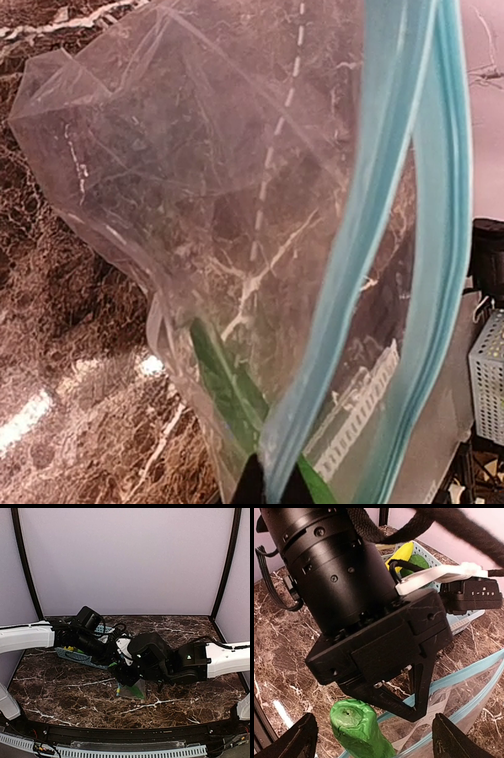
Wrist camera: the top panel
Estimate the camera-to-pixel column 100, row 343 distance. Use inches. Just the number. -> 9.2
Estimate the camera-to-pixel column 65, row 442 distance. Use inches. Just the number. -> 8.4
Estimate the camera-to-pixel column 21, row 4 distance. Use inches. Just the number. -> 7.3
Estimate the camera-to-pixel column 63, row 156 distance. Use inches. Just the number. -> 8.9
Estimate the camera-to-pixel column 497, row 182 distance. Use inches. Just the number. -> 24.4
